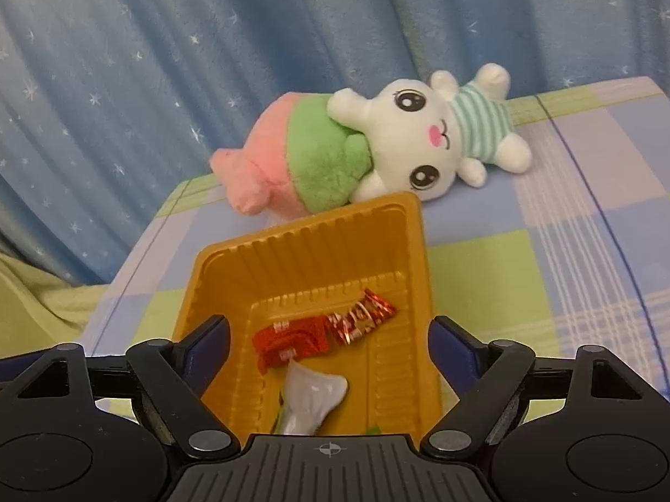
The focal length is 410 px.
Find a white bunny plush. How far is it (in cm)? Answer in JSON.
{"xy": [432, 133], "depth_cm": 36.8}
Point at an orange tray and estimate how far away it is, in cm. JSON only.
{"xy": [307, 266], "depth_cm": 37.0}
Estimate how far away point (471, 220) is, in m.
0.37
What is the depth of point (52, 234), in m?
1.05
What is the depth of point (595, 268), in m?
0.27
